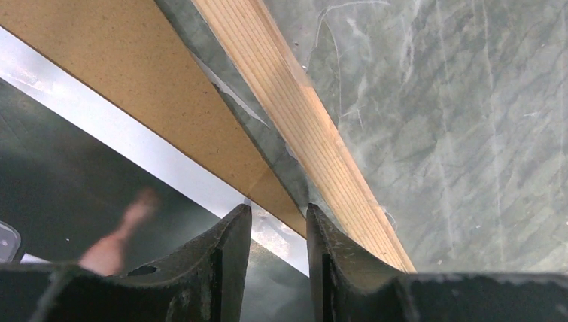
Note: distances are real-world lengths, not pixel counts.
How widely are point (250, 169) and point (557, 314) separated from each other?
0.402 ft

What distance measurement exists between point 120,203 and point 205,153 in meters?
0.044

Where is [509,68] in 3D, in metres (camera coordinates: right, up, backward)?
(0.101, 0.041, -0.143)

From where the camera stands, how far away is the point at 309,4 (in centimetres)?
12.4

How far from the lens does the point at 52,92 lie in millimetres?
124

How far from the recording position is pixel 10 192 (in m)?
0.137

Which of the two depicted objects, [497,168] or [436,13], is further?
[497,168]

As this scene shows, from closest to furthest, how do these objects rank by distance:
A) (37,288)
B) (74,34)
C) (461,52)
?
(37,288)
(74,34)
(461,52)

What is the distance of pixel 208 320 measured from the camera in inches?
2.82

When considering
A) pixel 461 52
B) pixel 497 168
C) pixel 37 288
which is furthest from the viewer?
pixel 497 168

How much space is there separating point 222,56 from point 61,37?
56mm

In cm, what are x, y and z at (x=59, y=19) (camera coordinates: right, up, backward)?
(-7.8, 4.9, -11.5)

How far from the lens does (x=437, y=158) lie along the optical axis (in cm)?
15.6

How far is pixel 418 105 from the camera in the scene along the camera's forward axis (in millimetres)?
144

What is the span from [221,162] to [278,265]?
64mm

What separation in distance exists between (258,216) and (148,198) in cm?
5.0

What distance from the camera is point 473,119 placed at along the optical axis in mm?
150

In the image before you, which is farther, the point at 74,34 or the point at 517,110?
the point at 517,110

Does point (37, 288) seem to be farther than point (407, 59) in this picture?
No

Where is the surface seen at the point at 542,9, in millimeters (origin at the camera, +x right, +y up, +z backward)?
(109, 64, -134)

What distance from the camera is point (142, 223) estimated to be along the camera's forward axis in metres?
0.148

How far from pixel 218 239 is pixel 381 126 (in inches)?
3.53

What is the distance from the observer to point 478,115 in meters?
0.150
